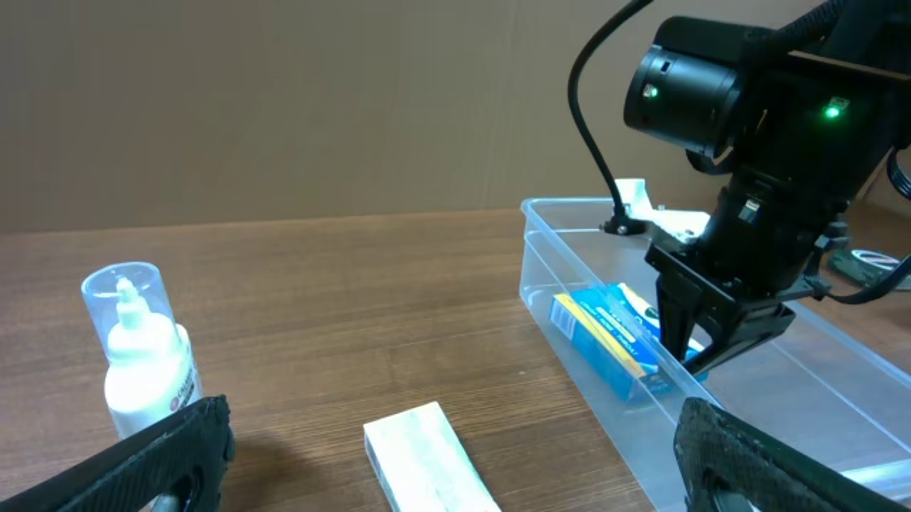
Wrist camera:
Would the hand remain short of the container seen at (814, 390) following a 100 millimetres forward move along its axis? yep
What distance along the pointing axis separates the jaws from the white bottle seen at (153, 386)? 90 millimetres
How much lateral travel brings the tool tip in line with the container seen at (814, 390)? right by 235 millimetres
does the tool need to go right to center on the white bottle seen at (153, 386) nope
